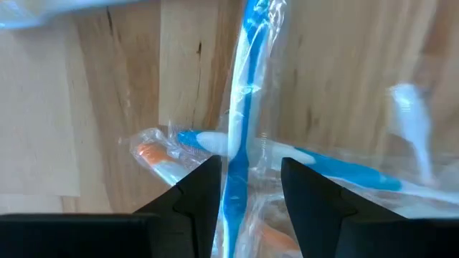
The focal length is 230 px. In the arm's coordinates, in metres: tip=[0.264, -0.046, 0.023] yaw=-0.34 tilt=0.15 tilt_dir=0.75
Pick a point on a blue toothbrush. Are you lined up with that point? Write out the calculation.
Blue toothbrush: at (240, 136)
Where the gripper would land: (251, 168)
Gap right in the image ≈ -0.006 m
Gap up in the image ≈ 0.016 m
Image right, in the arm's axes = (cos(yaw), sin(yaw)) = (cos(-0.34), sin(-0.34)) = (0.943, -0.333)
Image up, in the arm's axes = (-sin(yaw), cos(yaw)) = (0.333, 0.943)
Move = gap right · image right + gap up · image up = -0.006 · (0.943, -0.333) + 0.016 · (0.333, 0.943) = (0.000, 0.017) m
New position = tip + move = (0.264, -0.046) + (0.000, 0.017) = (0.264, -0.029) m
Distance to move = √(0.000² + 0.017²) = 0.017 m
Lined up (within 0.02 m)? 0.017 < 0.02, so yes
